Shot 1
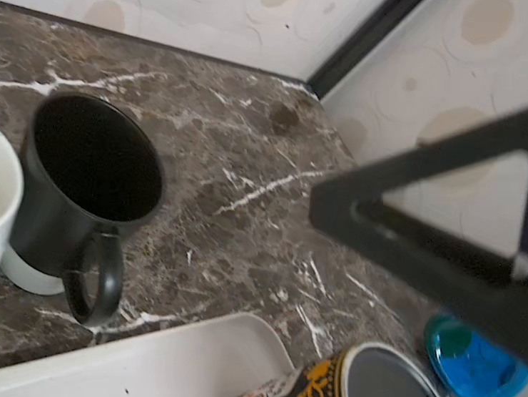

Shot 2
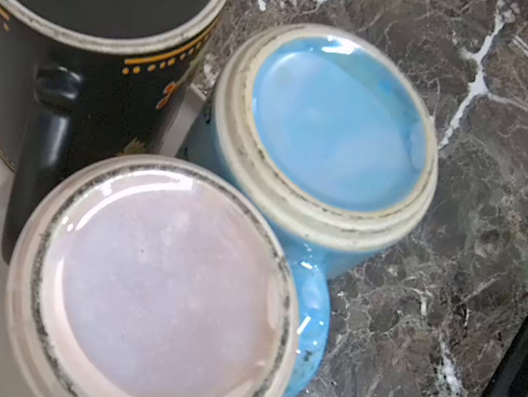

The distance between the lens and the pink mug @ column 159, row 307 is 12.6 cm.
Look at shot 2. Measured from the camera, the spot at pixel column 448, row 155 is 37.6 cm away.
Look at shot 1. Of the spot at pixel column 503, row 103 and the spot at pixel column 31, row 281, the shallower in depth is the spot at pixel column 31, row 281.
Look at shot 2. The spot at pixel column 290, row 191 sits 15.9 cm from the camera.
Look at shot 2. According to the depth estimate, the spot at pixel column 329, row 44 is 19.0 cm from the camera.
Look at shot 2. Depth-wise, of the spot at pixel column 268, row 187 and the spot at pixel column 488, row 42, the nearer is the spot at pixel column 268, row 187.
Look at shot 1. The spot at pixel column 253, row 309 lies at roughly 44.3 cm from the camera.
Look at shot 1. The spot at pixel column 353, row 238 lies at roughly 17.6 cm from the camera.
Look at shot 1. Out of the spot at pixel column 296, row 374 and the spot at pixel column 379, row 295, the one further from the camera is the spot at pixel column 379, row 295.
